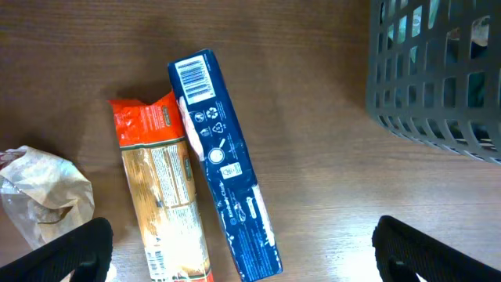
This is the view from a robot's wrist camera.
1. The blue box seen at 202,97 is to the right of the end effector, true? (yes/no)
no
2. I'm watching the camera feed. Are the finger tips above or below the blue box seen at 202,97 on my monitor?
below
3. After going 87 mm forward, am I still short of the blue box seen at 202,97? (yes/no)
yes
